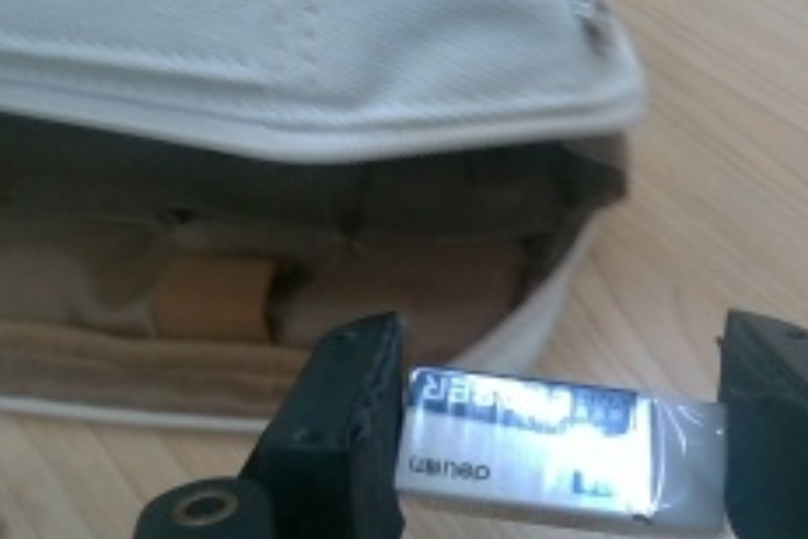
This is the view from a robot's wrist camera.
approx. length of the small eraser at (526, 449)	0.037 m
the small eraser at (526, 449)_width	0.016 m
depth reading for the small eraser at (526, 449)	0.088 m
